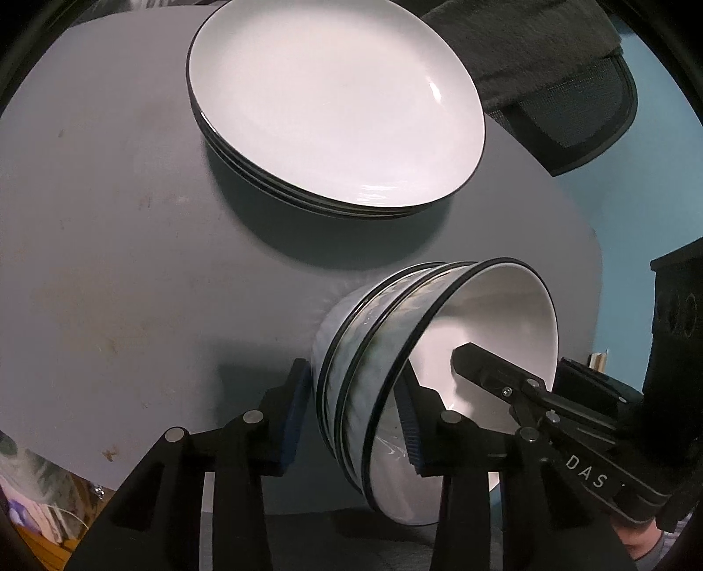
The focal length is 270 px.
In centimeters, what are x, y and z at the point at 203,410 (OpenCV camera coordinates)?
(-8.3, 6.5, 12.6)

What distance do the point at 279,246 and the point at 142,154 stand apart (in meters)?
0.101

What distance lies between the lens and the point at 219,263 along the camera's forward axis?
12.6cm

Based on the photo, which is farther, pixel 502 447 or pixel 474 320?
pixel 474 320

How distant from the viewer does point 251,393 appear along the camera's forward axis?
137 millimetres

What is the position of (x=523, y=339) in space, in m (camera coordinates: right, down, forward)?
(0.106, 0.027, 0.140)

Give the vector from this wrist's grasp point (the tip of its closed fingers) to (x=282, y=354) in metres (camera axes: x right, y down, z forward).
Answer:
(-0.037, -0.003, 0.012)

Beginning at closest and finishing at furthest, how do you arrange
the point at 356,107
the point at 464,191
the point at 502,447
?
the point at 502,447, the point at 356,107, the point at 464,191

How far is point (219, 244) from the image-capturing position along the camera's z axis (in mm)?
125

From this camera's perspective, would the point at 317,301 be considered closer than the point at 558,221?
Yes

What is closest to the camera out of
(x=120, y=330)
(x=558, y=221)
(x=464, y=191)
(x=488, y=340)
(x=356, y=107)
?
(x=120, y=330)

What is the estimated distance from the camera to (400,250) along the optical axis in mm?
167

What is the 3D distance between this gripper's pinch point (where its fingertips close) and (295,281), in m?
0.053

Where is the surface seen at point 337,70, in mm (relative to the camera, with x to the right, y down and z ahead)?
(-8, -138, 122)

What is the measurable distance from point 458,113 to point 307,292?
15.3cm

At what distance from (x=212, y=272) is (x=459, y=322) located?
0.145 meters

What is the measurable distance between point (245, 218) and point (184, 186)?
40 millimetres

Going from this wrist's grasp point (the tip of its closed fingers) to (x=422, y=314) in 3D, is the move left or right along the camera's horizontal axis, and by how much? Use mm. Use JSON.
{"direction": "right", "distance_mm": 24}

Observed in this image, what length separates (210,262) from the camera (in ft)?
0.407

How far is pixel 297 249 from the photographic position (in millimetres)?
142

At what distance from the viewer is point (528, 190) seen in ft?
0.751

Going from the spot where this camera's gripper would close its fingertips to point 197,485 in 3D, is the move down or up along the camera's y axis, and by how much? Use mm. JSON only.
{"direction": "down", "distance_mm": 23}

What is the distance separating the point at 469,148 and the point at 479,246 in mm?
87

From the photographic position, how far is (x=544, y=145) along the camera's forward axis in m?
0.290

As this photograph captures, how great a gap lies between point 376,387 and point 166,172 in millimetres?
145

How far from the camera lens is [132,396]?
4.25 inches

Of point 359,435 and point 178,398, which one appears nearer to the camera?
point 359,435
